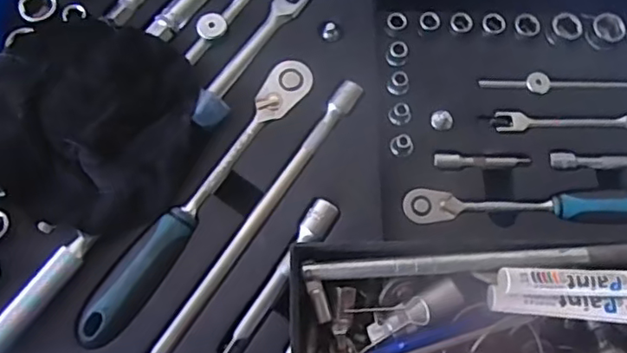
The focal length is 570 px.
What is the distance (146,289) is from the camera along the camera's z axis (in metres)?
0.393

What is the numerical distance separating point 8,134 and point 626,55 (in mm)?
473

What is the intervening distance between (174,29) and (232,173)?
12.7 cm

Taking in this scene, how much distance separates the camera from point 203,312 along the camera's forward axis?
15.50 inches

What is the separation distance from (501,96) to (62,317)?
0.351 meters

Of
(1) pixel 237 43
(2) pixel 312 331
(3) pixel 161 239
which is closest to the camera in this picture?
(2) pixel 312 331

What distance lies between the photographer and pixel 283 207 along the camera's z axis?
1.356 feet

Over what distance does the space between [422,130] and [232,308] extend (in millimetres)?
187

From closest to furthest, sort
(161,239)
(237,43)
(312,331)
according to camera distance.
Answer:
(312,331) < (161,239) < (237,43)

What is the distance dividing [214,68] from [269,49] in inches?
1.79

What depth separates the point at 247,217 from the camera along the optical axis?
0.412 meters

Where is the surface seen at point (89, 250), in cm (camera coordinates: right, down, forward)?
(-15.0, 4.9, 39.5)

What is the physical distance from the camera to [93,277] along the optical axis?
397mm

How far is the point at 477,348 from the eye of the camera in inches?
13.68

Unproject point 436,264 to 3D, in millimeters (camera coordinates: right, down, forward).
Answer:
(75, 53, 352)

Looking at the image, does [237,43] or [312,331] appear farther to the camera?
[237,43]

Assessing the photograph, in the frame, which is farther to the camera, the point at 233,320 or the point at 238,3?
the point at 238,3

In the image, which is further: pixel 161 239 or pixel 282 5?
pixel 282 5

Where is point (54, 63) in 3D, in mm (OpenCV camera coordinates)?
(-188, -82, 418)

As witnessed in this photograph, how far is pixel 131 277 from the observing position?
39.2 cm

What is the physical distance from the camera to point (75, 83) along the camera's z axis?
416mm

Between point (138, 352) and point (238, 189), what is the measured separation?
124 mm

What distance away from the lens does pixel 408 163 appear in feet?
1.388
